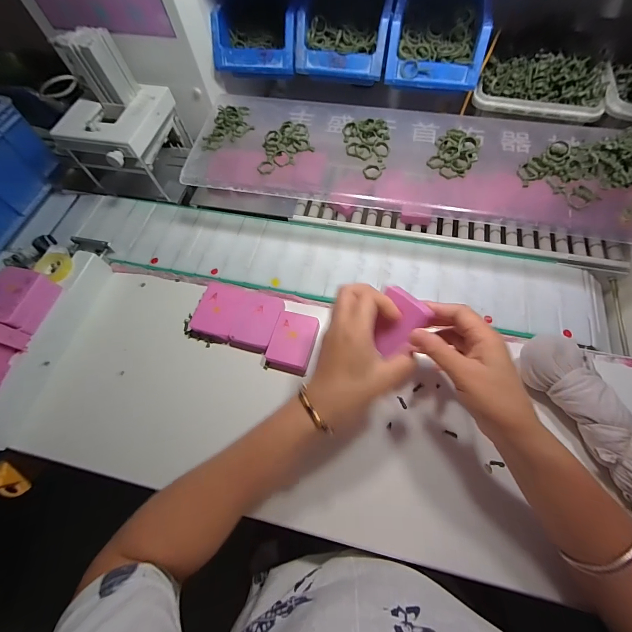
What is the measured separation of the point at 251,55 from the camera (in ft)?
1.48

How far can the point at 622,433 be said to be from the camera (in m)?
0.31

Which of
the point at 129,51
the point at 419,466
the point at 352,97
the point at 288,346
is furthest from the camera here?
the point at 352,97

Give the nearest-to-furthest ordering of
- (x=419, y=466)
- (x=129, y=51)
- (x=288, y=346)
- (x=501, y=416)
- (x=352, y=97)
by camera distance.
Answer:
1. (x=501, y=416)
2. (x=419, y=466)
3. (x=288, y=346)
4. (x=129, y=51)
5. (x=352, y=97)

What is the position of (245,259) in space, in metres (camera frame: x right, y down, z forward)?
(-0.102, -0.083, 0.470)

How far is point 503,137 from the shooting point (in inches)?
15.79

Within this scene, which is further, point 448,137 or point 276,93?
point 276,93

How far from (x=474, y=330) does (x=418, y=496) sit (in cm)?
19.2

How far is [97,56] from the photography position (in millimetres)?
415

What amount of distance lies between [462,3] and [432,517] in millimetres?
646

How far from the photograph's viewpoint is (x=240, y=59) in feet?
1.50

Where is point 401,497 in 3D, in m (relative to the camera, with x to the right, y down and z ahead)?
(0.093, 0.194, 0.349)

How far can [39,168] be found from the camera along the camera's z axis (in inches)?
21.33

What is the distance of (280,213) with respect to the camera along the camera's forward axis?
513 mm

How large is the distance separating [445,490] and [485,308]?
0.23 meters

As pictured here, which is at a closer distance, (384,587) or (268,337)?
(384,587)

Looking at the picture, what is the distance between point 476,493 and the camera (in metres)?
0.34

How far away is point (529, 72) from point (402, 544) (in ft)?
1.90

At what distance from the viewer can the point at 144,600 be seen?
23.0cm

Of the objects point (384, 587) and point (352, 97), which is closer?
point (384, 587)

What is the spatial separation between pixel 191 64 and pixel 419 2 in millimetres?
345

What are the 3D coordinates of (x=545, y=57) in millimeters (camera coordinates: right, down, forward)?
(298, -336, 391)

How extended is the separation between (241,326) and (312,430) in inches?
7.27
